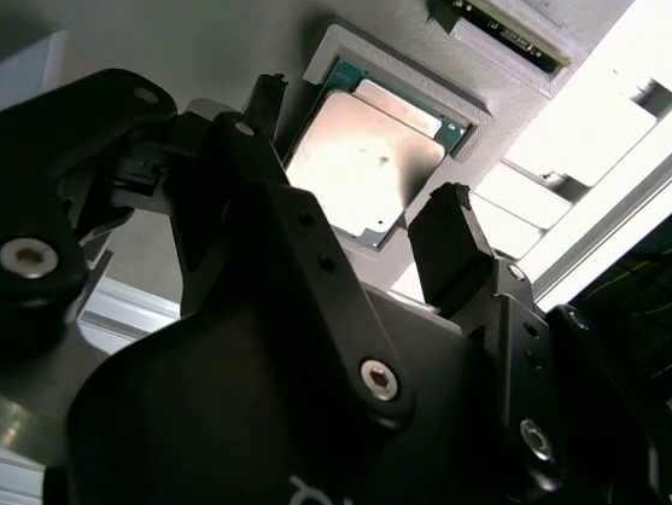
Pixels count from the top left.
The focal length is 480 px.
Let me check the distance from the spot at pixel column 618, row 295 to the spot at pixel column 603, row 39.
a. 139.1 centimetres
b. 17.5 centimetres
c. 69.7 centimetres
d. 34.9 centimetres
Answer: a
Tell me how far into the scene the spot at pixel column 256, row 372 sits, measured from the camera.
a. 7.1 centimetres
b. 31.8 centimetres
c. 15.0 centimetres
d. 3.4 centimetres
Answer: a
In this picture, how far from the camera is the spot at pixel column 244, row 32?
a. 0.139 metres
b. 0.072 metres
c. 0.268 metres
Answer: a
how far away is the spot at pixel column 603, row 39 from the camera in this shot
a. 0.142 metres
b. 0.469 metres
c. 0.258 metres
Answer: a
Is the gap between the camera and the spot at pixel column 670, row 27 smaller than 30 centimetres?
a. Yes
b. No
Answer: a
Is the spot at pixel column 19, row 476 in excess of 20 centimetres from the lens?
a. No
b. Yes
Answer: b
